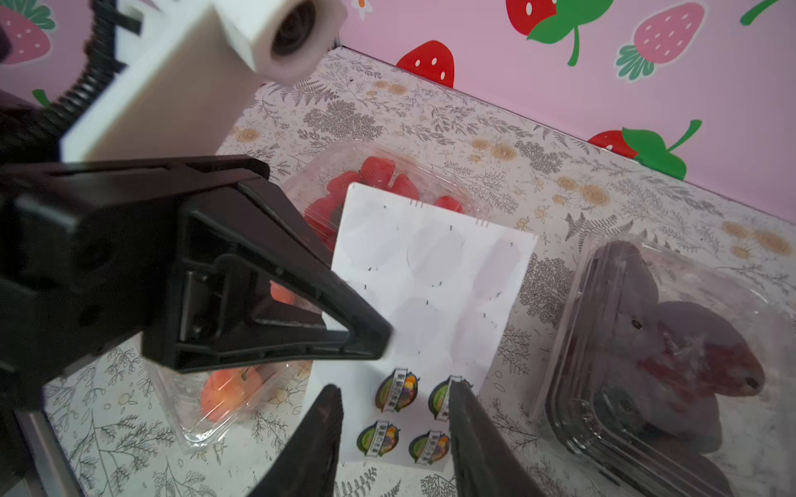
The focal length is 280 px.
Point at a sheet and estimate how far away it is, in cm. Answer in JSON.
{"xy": [434, 276], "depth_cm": 10.6}
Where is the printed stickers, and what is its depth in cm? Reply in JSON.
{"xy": [396, 392], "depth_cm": 11.7}
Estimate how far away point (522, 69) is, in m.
0.513
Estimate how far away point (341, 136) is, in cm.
49.5
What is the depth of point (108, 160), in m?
0.086
